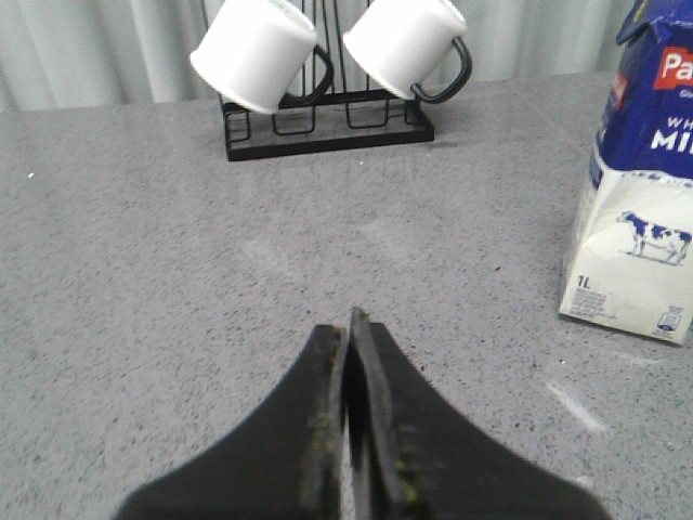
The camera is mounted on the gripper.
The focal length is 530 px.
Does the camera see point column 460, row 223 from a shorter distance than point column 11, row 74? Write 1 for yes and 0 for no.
1

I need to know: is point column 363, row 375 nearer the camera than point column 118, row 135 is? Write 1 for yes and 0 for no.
1

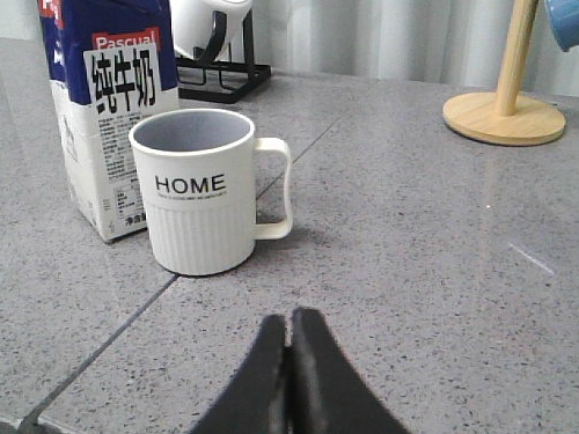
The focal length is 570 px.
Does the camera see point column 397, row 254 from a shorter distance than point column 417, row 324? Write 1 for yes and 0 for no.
0

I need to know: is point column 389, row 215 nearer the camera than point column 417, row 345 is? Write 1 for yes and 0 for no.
0

